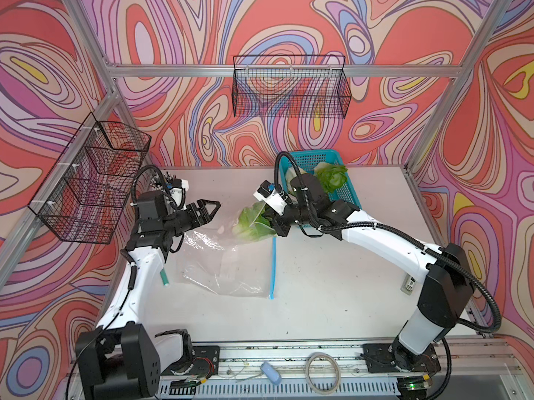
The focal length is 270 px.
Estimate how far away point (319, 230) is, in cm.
60.0
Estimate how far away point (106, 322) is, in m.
0.42
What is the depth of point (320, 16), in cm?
81.7
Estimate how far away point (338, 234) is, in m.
0.59
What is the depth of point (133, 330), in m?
0.40
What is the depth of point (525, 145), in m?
0.70
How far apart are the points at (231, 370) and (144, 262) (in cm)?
43.4
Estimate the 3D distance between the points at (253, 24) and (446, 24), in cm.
59.1
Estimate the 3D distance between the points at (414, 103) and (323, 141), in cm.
36.9
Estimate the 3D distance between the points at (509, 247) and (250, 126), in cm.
92.7
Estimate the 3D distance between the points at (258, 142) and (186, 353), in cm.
80.7
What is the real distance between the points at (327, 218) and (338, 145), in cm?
67.4
